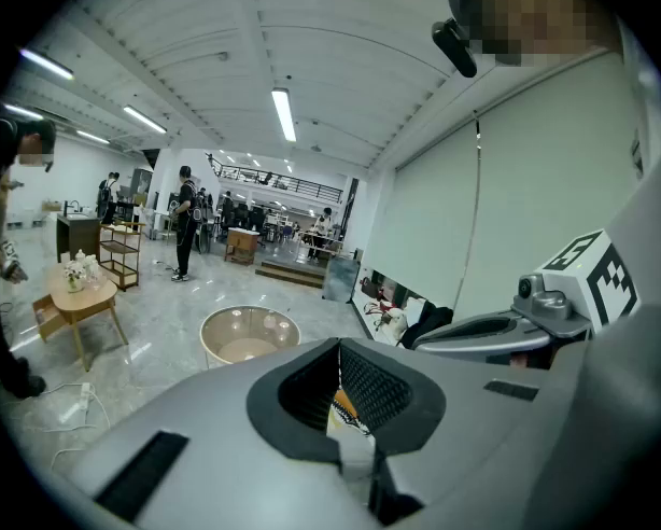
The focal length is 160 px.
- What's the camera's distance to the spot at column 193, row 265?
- 2.54 metres
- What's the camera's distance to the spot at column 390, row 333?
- 1.43 metres
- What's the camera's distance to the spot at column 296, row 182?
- 4.78 metres
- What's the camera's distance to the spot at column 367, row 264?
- 2.73 metres
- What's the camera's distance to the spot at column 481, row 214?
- 0.91 metres
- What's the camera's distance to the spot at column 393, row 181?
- 2.51 metres
